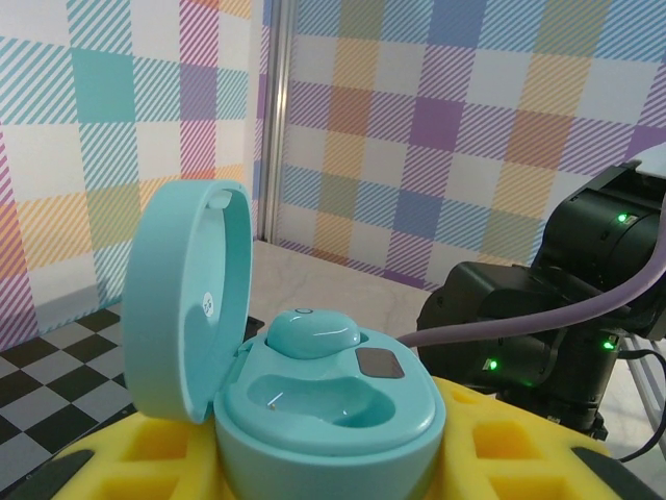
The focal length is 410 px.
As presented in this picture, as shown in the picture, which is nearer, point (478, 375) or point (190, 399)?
point (190, 399)

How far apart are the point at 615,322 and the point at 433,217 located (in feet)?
1.962

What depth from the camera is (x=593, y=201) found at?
0.248m

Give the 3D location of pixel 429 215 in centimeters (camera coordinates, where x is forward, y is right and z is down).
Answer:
(81.0, 20.2, -7.2)

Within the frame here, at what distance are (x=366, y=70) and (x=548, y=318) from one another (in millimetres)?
705

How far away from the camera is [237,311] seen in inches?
3.88

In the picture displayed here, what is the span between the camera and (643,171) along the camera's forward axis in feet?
0.804

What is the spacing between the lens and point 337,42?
0.793 metres

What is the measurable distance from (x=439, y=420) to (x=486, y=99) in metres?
0.756

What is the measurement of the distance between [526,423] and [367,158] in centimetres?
79.9

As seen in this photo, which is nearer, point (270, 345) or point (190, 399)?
point (190, 399)

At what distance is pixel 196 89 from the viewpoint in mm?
682

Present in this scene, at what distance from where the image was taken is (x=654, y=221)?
0.215 metres

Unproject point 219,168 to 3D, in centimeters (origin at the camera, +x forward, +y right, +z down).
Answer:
(78.6, -20.8, -16.0)

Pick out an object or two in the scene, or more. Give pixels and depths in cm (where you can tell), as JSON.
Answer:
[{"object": "teal pebble-shaped plastic charging case", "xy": [333, 418]}, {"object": "matching seated bud", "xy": [313, 335], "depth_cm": 8.5}]

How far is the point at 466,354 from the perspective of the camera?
0.218 m

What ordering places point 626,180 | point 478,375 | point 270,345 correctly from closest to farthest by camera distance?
point 270,345, point 478,375, point 626,180

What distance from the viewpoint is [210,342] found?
0.083m
